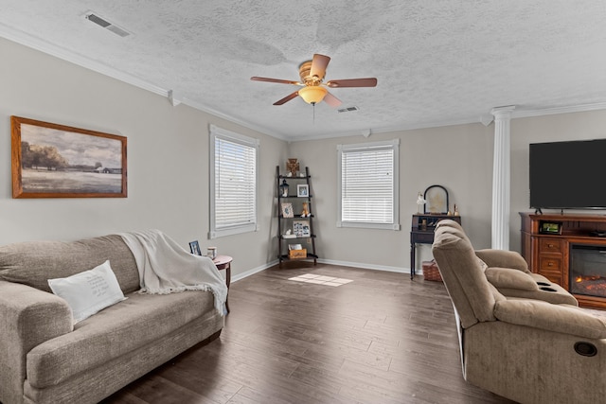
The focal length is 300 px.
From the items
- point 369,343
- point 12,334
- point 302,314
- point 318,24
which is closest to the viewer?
point 12,334

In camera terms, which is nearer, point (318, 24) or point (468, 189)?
point (318, 24)

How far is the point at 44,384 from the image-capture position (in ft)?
5.11

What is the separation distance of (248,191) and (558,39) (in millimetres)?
4122

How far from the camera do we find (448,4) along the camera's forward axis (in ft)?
6.33

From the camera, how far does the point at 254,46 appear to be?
246cm

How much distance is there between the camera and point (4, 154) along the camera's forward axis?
2.27 meters

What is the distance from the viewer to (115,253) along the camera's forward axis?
262 cm

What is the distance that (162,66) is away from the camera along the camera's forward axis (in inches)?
113

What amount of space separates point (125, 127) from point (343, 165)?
367 cm

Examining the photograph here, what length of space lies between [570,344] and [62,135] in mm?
3941

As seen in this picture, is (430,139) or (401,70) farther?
(430,139)

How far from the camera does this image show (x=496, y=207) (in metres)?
4.18

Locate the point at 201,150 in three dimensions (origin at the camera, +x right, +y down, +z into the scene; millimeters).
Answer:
(-1392, -699, 4078)

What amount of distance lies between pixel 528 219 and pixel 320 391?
3.47 m

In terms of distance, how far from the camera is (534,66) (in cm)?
284

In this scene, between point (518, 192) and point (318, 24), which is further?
point (518, 192)

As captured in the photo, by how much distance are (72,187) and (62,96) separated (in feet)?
2.65

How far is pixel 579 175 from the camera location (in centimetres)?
379

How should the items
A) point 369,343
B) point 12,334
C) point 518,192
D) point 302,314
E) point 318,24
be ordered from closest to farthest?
point 12,334, point 318,24, point 369,343, point 302,314, point 518,192

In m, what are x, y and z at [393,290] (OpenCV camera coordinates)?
(1.25, 1.23, 4.14)

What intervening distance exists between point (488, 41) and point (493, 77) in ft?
2.80

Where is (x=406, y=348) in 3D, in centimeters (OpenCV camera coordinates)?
(89, 126, 255)
